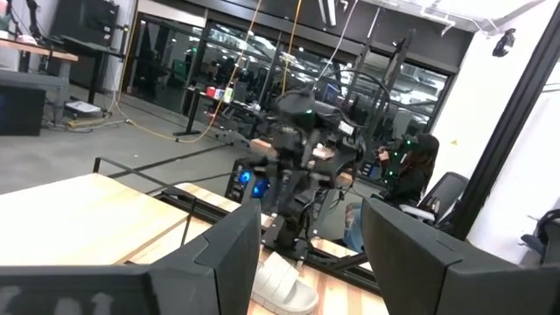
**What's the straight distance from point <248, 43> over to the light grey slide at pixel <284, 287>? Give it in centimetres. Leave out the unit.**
488.1

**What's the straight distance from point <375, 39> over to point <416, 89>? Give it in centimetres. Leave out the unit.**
112.2

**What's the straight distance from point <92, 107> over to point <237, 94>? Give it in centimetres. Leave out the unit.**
214.0

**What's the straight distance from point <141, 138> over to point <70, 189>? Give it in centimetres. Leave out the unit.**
376.9

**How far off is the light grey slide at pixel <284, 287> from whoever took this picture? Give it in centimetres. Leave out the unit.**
55.1

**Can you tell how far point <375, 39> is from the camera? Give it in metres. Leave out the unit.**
4.801

